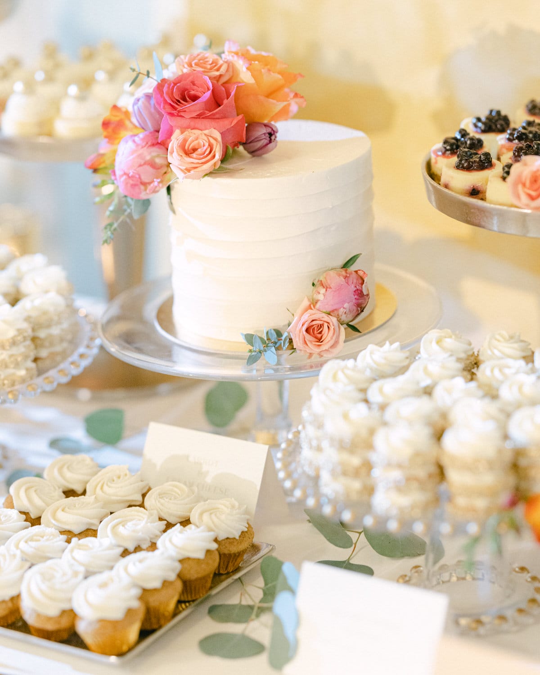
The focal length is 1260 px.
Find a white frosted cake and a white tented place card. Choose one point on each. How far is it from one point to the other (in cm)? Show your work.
White frosted cake: pixel (270, 231), depth: about 92.0 cm
White tented place card: pixel (205, 462), depth: about 93.0 cm
Difference in the image plane: about 17.6 cm
Depth difference = 93.0 - 92.0 = 1.0 cm
Total distance = sqrt(difference in the image plane^2 + depth difference^2) = sqrt(17.6^2 + 1.0^2) = 17.6 cm
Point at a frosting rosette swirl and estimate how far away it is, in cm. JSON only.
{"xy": [75, 514], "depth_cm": 89.6}
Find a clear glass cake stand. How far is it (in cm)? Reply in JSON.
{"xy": [172, 356], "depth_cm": 95.9}
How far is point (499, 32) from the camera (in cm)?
109.6
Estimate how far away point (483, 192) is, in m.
0.899
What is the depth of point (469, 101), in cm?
113.2
